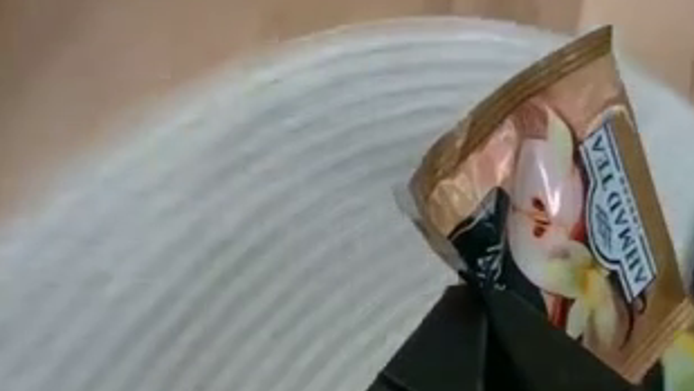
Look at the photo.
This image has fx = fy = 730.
Q1. Depth check: is the surface at x=358, y=61 in front of the surface at x=430, y=351 from the camera's point of view?
A1. no

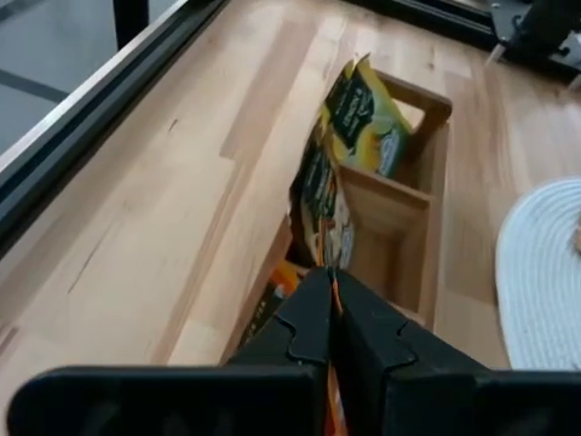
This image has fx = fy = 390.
Q2. Depth check: is the surface at x=435, y=86 in front of the surface at x=7, y=340 from the camera's point of view?
A2. no

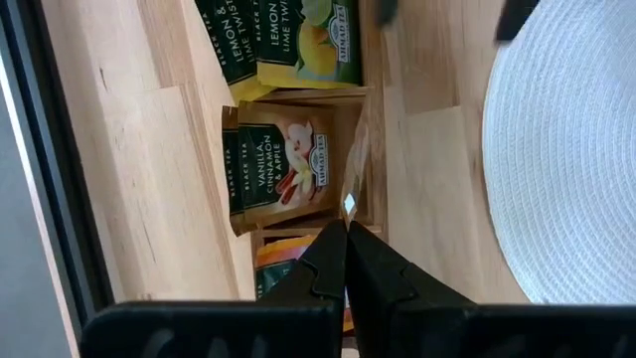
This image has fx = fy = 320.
Q3. Depth check: is the surface at x=235, y=38 in front of the surface at x=423, y=74 from the camera's point of view?
A3. yes

